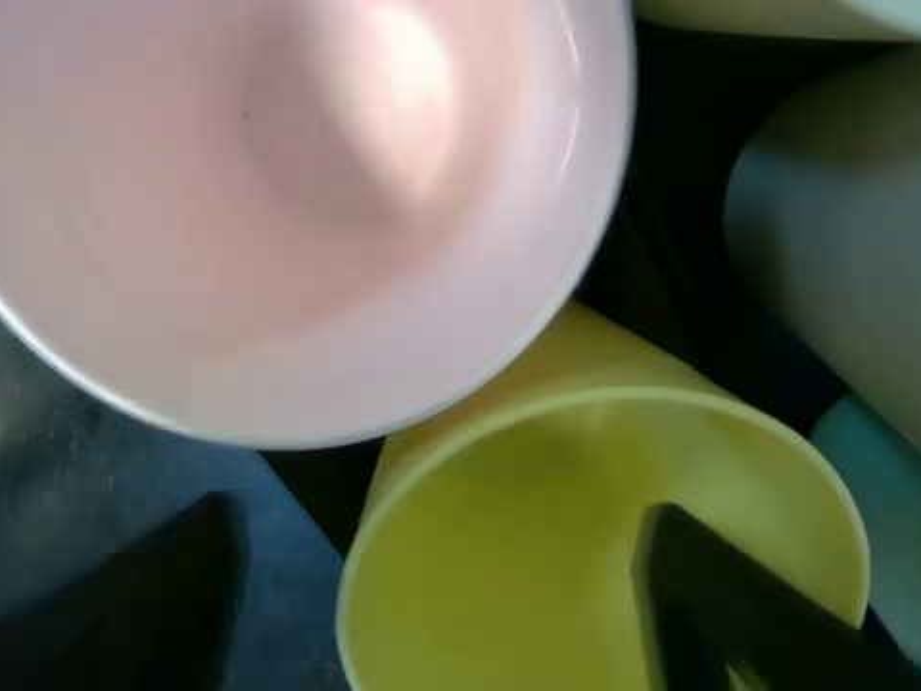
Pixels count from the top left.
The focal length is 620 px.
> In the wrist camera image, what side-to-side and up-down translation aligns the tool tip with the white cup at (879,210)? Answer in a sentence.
The alignment correction needed for the white cup at (879,210) in the gripper's own frame is 6.9 centimetres right and 5.2 centimetres up.
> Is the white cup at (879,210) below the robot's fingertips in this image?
No.
